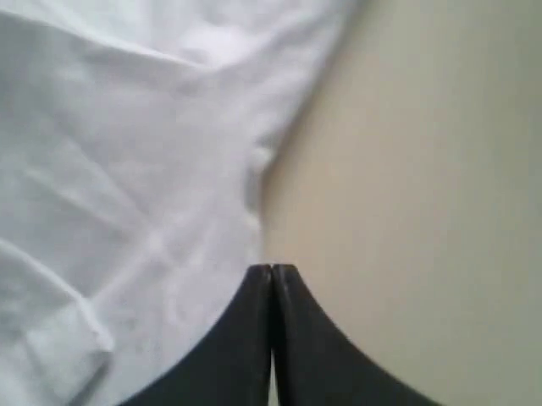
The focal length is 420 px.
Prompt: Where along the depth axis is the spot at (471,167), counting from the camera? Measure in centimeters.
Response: approx. 19.0 cm

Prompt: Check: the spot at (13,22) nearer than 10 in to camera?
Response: yes

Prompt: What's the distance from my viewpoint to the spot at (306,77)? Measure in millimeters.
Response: approx. 192 mm

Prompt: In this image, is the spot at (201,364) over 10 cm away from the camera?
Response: no

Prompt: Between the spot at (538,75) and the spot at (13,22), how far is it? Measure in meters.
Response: approx. 0.230 m

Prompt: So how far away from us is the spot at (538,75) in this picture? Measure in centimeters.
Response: approx. 20.4 cm

